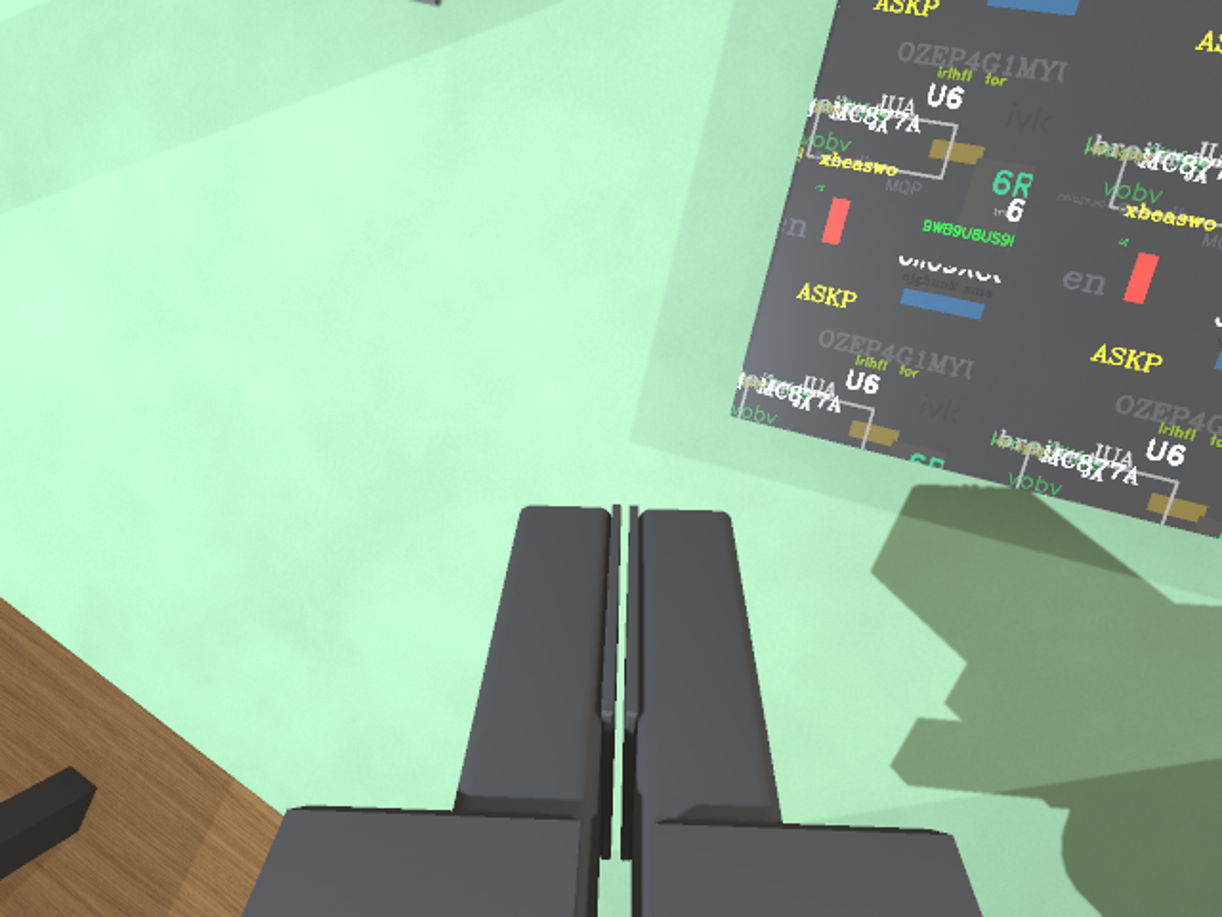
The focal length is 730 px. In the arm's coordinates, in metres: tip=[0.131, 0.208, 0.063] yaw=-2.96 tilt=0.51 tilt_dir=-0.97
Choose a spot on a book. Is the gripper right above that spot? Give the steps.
Book: pixel (1009, 251)
Spot straight below the gripper: (716, 473)
Offset right in the image ≈ 0.064 m
Offset up in the image ≈ 0.054 m
Image right, in the arm's axes = (cos(yaw), sin(yaw)) = (cos(-2.96), sin(-2.96)) = (-0.984, -0.181)
Image up, in the arm's axes = (-sin(yaw), cos(yaw)) = (0.181, -0.984)
Move = offset right * image right + offset up * image up = 0.064 * (-0.984, -0.181) + 0.054 * (0.181, -0.984) = (-0.053, -0.065) m
Goal = tip + move = (0.131, 0.208) + (-0.053, -0.065) = (0.078, 0.143) m
Length of the move = sqrt((-0.053)^2 + (-0.065)^2) = 0.084 m
Lined up (within 0.02 m)? 0.084 >= 0.02, so no
